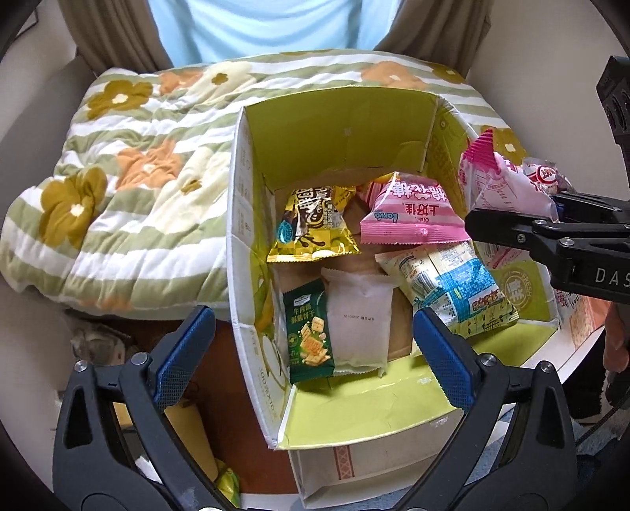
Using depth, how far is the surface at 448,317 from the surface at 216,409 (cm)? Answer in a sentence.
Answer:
The surface at 448,317 and the surface at 216,409 sit about 94.6 cm from each other.
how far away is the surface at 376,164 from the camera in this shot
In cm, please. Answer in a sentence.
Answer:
The camera is separated from the surface at 376,164 by 33.2 cm.
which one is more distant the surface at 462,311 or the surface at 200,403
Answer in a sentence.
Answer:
In this photo, of the surface at 462,311 and the surface at 200,403, the more distant one is the surface at 200,403.
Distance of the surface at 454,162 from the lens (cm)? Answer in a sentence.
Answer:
In this image, the depth of the surface at 454,162 is roughly 25.3 cm.
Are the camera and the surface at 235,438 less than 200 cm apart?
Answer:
Yes.
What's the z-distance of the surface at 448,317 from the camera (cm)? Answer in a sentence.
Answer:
Looking through the camera, the surface at 448,317 is about 18.5 cm away.
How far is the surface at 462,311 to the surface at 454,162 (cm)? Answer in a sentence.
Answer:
The segment joining the surface at 462,311 and the surface at 454,162 has a length of 18.1 cm.
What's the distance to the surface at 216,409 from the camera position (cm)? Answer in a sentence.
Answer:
Judging by eye, the surface at 216,409 is 72.4 cm from the camera.
